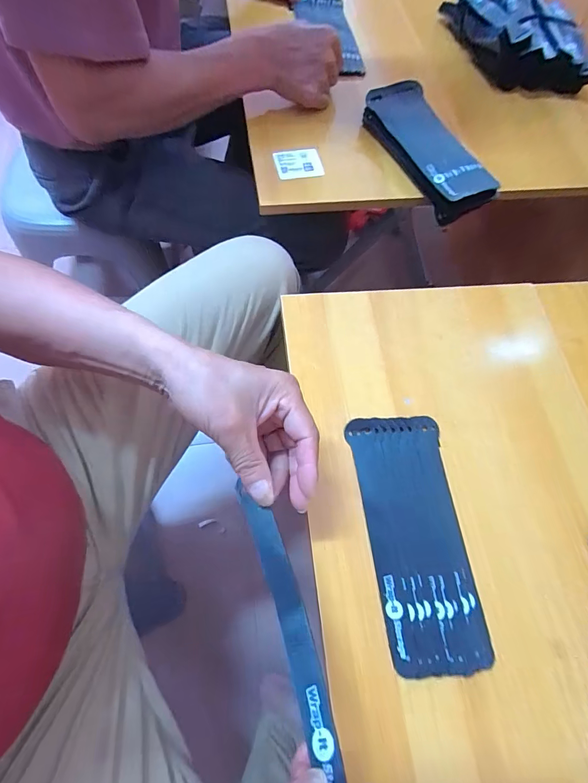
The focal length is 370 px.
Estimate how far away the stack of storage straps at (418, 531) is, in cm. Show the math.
Edges: (391, 417), (447, 676)
Actual size ~ 22.6 cm
Size in pixels = sqrt((447 - 391)**2 + (676 - 417)**2) = 265 px
Depth = focal length * actual size / size in pixels = 370 * 22.6 / 265 = 31.6 cm
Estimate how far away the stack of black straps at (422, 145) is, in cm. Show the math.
Edges: (376, 88), (472, 211)
Actual size ~ 20.5 cm
Size in pixels = sqrt((472 - 376)**2 + (211 - 88)**2) = 156 px
Depth = focal length * actual size / size in pixels = 370 * 20.5 / 156 = 48.6 cm
